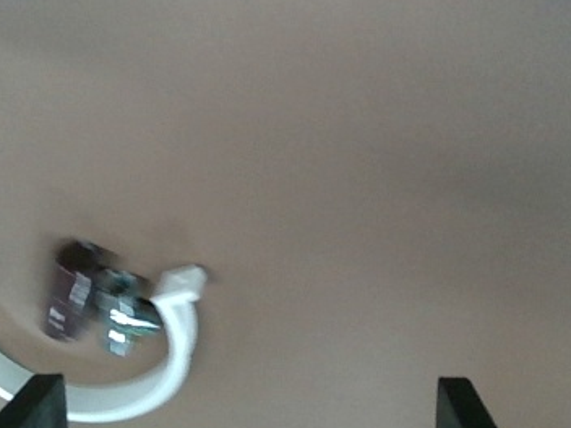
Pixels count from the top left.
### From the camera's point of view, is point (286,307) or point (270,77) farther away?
point (286,307)

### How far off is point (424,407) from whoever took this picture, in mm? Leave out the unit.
455

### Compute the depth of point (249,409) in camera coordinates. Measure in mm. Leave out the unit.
466

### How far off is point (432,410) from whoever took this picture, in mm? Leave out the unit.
457

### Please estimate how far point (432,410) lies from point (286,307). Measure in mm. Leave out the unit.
141

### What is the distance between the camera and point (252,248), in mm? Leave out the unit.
384

